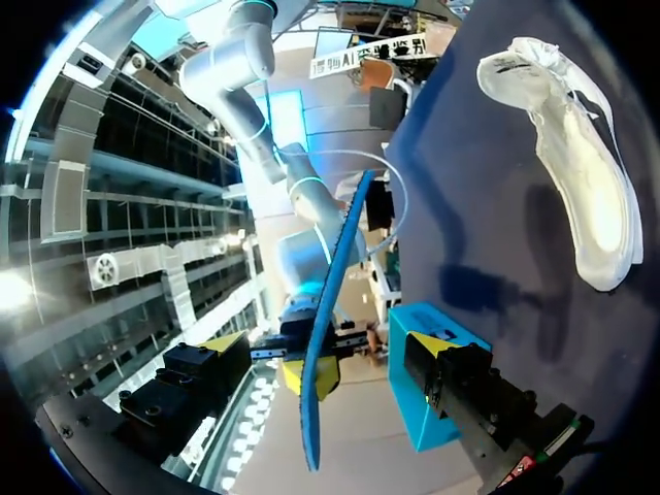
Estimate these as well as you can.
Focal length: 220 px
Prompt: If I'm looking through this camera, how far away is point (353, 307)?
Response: 8.4 feet

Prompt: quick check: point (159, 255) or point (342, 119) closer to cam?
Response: Point (342, 119)

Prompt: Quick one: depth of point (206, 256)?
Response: 15.6 feet

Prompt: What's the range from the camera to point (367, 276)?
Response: 6.7 feet

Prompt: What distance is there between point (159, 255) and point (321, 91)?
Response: 12.9 feet

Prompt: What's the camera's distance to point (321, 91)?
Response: 6.0 feet

